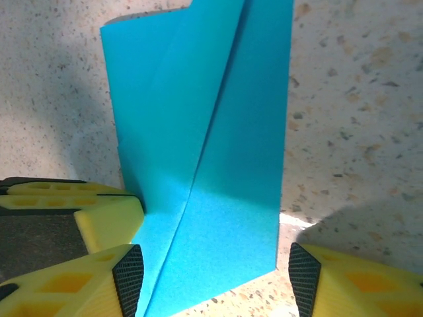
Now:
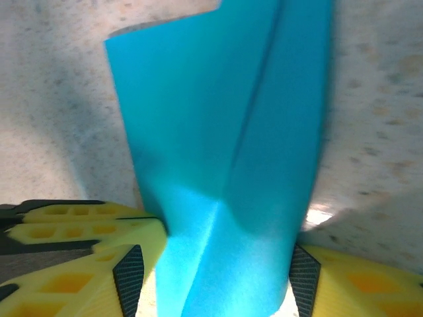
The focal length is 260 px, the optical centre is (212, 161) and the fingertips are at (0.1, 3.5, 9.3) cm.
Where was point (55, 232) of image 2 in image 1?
[38, 202]
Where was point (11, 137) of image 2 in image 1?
[11, 121]
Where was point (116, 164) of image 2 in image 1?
[112, 148]
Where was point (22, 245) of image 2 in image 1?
[7, 210]
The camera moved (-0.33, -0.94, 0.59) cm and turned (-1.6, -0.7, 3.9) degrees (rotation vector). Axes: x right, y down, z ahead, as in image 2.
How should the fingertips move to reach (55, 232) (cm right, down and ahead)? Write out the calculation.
Same point in image 1: (38, 202)
Lens distortion: small
Corrected for the turn = (38, 202) rotated by (1.6, 0.7, -3.9) degrees = (46, 206)
Disparity in y = 206 − 232 = -26 px
Pixels from centre = 206 − 161 = 45 px
Depth = (focal length × move down − pixels from centre × move ahead) ÷ disparity = (260 × (-0.94) − 45 × 0.59) ÷ (-26) = (-244.4 − 26.55) ÷ (-26) = -270.95 ÷ (-26) = 10.4 cm
Right of the camera = (x − centre x) × depth ÷ focal length = (55 − 212) × 10.4 ÷ 260 = -6.3 cm
Down from the camera = (y − centre y) × depth ÷ focal length = (232 − 161) × 10.4 ÷ 260 = 2.8 cm
Offset = (right, down, depth) − fingertips = (-6.3, 2.8, 10.4) − (0.1, 3.5, 9.3) = (-6.4, -0.7, 1.1) cm
Between the fingers? no
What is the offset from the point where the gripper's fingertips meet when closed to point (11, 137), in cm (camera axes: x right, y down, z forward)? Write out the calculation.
Same point in image 1: (11, 121)
Lens distortion: small
Corrected for the turn = (11, 121) rotated by (1.6, 0.7, -3.9) degrees = (13, 128)
Disparity in y = 128 − 137 = -9 px, too small to triangulate
Depth by eye ≈ 24.0 cm
Right of the camera ≈ -18.8 cm
Down from the camera ≈ -2.3 cm
Offset = (right, down, depth) − fingertips = (-18.8, -2.3, 24.0) − (0.1, 3.5, 9.3) = (-18.9, -5.8, 14.7) cm
Between the fingers? no
